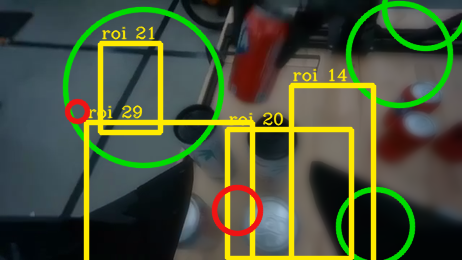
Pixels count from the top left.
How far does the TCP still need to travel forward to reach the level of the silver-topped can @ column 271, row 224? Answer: approximately 9.8 centimeters
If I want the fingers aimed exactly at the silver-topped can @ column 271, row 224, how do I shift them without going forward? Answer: 2.9 centimeters to the right, 11.6 centimeters down
